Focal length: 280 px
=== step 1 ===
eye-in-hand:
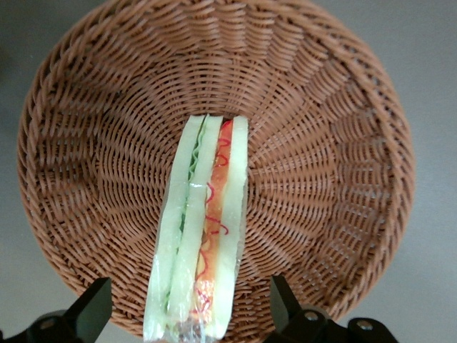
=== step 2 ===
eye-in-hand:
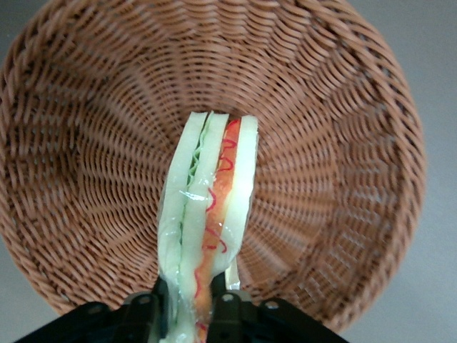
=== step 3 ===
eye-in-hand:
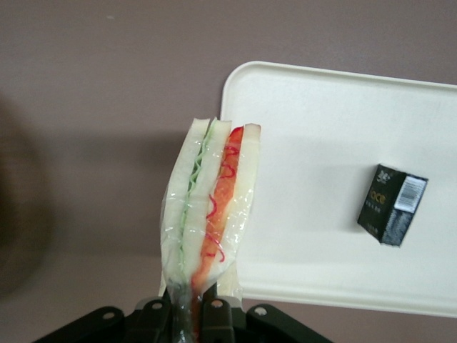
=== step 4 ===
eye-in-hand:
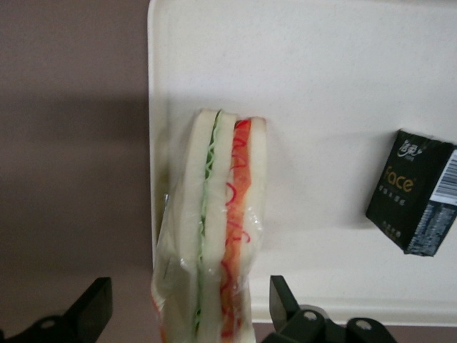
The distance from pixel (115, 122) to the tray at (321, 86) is one hundred fifty-one millimetres.
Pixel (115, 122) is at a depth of two hundred one millimetres.
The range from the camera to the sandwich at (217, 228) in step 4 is one hundred fifty-four millimetres.
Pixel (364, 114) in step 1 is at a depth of one hundred ninety millimetres.
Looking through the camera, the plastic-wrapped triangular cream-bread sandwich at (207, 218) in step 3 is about one hundred thirty-four millimetres away.
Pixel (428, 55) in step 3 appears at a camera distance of two hundred eighty-nine millimetres.
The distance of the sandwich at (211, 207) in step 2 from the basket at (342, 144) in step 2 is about one hundred twenty-five millimetres.
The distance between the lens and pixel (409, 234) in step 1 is two hundred sixty-two millimetres.
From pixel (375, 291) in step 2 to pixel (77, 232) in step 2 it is two hundred thirty-eight millimetres.
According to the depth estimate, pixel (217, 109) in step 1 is two hundred twenty-nine millimetres from the camera.
